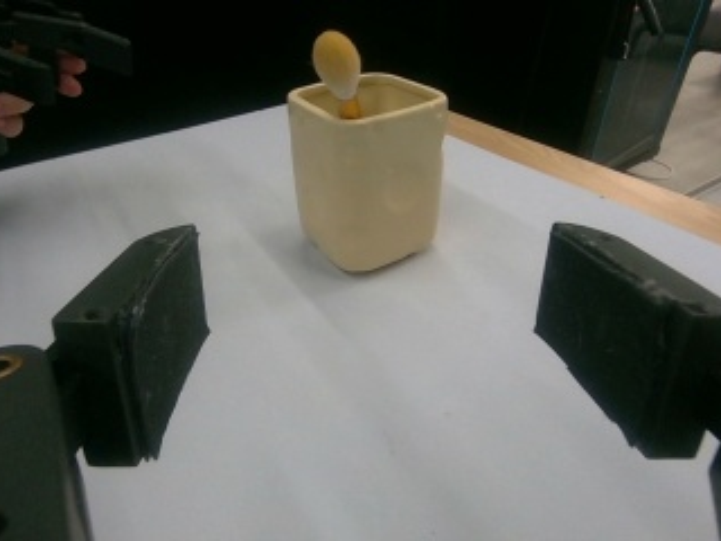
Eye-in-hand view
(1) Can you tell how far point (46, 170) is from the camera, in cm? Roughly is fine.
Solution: 49 centimeters, roughly.
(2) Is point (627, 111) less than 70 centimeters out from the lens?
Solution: no
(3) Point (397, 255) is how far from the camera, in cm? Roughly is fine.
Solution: It's about 34 centimeters away.
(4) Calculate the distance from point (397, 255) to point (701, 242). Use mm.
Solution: 229 millimeters or so.
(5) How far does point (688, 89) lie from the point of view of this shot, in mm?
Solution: Estimated at 2939 millimeters.
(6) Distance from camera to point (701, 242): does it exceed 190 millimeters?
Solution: yes
